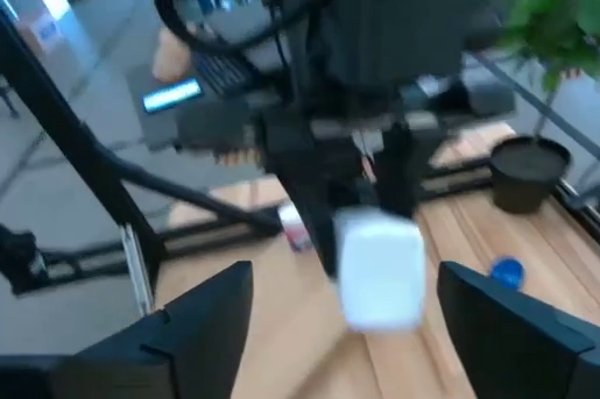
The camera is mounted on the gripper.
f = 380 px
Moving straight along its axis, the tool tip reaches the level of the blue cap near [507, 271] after 32.1 centimetres.
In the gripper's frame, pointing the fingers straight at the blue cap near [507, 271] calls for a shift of 23.1 centimetres to the right and 18.3 centimetres down.
